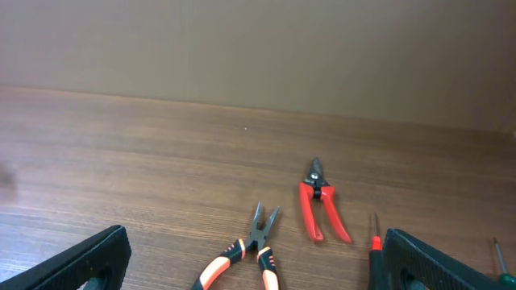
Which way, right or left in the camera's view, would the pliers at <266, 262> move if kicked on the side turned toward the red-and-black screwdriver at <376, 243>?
Left.

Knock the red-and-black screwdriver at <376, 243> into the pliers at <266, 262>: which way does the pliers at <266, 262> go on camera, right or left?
Left.

